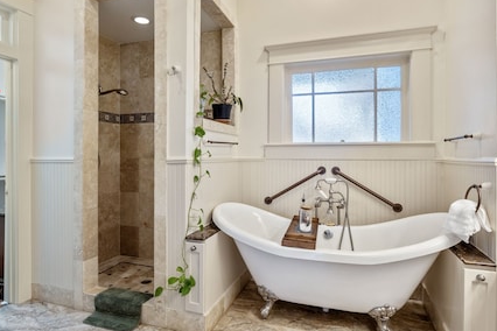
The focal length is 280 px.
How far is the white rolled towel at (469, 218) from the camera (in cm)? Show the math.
Endpoints: (446, 225), (490, 226)
Real span ≈ 23.6 cm
Span in the image = √((490 − 446)² + (226 − 225)²) = 44 px
Distance from the camera = focal length × real span ÷ span in the image = 280 × 23.6 ÷ 44 = 150.2 cm
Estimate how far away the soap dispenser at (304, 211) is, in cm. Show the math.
Endpoints: (304, 194), (302, 233)
Real span ≈ 31.3 cm
Span in the image = √((304 − 302)² + (233 − 194)²) = 39 px
Distance from the camera = focal length × real span ÷ span in the image = 280 × 31.3 ÷ 39 = 224.7 cm
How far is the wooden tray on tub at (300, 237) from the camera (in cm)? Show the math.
Endpoints: (281, 240), (316, 244)
Real span ≈ 24.5 cm
Span in the image = √((316 − 281)² + (244 − 240)²) = 35 px
Distance from the camera = focal length × real span ÷ span in the image = 280 × 24.5 ÷ 35 = 196.0 cm
